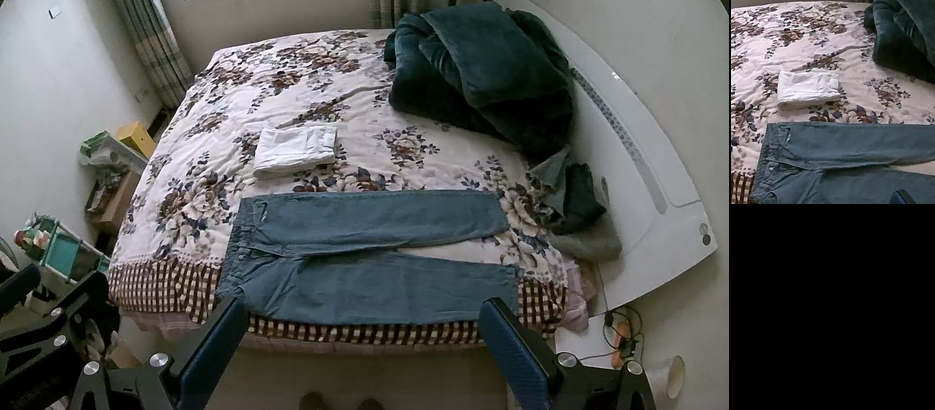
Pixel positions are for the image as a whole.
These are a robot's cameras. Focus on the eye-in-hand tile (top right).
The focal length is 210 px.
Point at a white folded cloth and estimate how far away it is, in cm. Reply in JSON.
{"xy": [808, 88], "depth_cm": 95.6}
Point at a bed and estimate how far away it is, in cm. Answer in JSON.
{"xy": [732, 88], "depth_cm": 103.8}
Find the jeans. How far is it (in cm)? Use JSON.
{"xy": [849, 167], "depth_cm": 74.3}
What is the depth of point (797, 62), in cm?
111.1
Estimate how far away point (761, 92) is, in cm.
99.9
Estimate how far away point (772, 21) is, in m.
1.42
